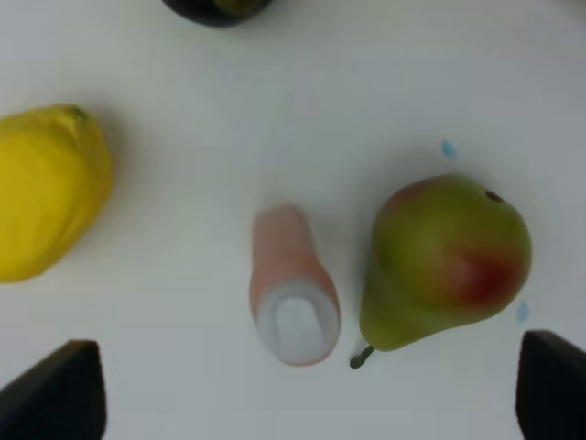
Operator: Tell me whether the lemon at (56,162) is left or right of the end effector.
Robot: left
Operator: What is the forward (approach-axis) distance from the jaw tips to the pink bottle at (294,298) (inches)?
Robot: 3 in
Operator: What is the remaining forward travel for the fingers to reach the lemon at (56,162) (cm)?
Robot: 11 cm
